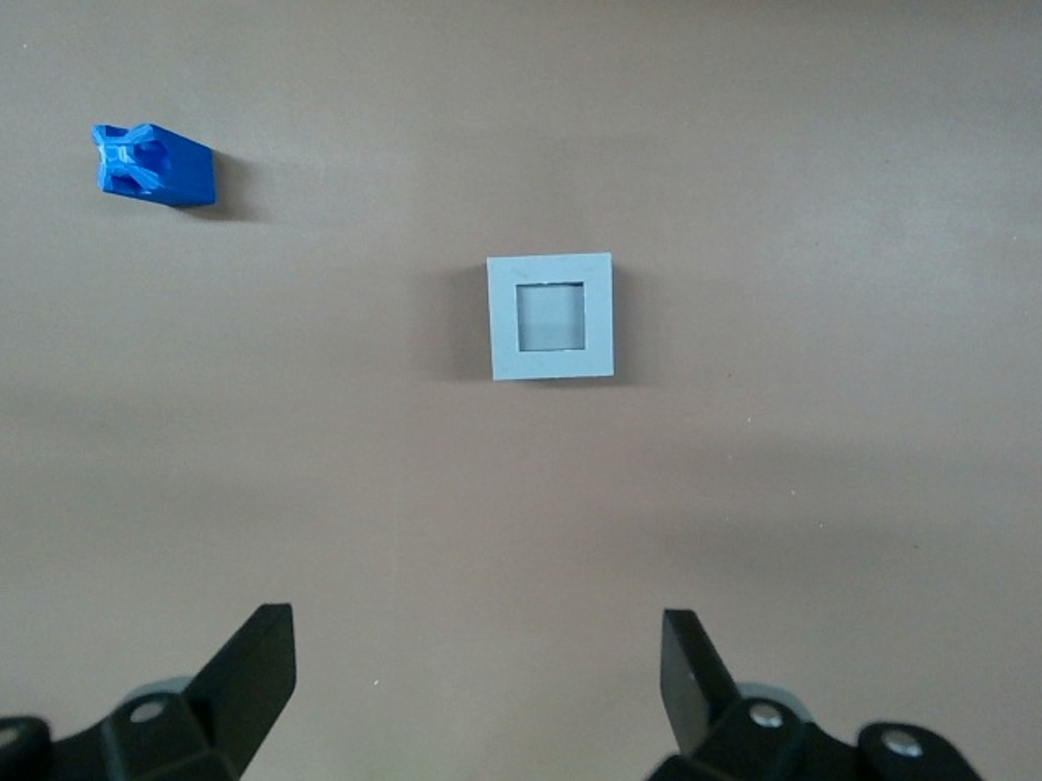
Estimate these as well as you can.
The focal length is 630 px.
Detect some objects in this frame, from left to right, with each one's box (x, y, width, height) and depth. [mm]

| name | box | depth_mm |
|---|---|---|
| blue plastic block | [93, 124, 124, 83] | 441 |
| blue plastic block | [487, 252, 127, 129] | 463 |

